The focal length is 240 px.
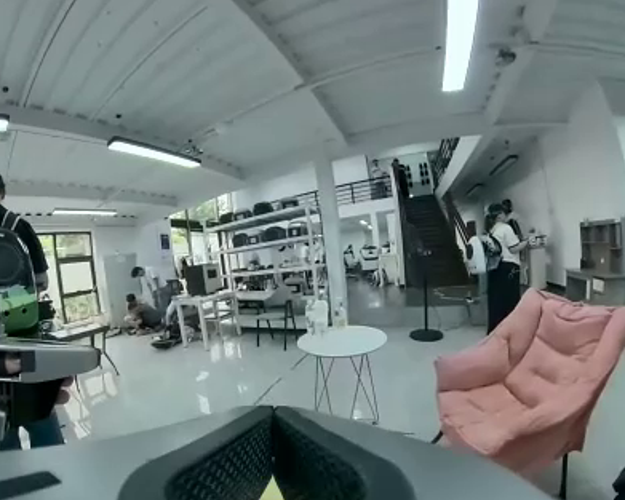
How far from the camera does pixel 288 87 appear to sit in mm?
2323

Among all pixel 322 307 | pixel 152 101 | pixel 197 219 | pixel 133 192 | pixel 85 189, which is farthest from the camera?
pixel 197 219

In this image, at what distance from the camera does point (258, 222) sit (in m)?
3.830

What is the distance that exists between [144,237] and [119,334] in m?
2.428

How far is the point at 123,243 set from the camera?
4.768 meters

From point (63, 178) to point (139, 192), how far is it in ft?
5.196

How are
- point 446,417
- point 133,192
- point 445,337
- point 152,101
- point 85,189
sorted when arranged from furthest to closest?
point 133,192
point 85,189
point 445,337
point 152,101
point 446,417

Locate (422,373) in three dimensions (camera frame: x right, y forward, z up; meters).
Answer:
(1.040, 1.973, -1.079)

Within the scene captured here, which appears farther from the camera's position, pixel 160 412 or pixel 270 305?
pixel 270 305

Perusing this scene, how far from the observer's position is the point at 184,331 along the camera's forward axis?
332.5cm

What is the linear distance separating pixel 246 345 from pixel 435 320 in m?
2.631

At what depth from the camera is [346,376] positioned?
2085 millimetres

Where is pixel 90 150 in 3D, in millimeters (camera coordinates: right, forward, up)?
(-2780, 2304, 1424)

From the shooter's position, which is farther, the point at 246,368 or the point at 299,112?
the point at 299,112

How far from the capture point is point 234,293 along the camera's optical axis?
3.607 metres

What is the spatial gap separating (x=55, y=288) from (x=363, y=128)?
278.06 inches

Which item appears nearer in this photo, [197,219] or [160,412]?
[160,412]

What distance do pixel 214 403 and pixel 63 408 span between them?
1.710m

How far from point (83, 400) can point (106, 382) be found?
0.426m

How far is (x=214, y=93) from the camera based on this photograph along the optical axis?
2.170m

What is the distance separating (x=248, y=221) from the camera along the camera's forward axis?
145.00 inches

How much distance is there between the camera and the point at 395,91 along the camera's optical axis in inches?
100.71

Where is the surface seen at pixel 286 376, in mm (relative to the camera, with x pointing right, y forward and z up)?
(-227, 2153, -1235)
